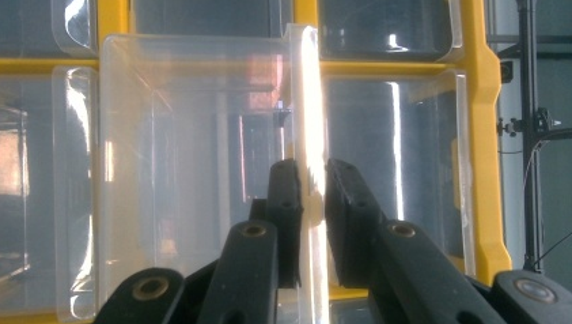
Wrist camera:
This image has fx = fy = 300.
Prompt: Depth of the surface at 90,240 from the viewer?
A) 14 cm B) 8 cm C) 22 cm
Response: A)

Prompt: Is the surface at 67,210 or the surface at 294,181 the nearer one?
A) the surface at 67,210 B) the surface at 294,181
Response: B)

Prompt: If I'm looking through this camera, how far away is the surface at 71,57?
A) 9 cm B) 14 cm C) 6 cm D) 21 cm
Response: B)

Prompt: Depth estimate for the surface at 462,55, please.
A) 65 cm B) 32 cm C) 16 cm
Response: C)

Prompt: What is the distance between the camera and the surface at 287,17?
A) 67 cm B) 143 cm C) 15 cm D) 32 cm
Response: C)

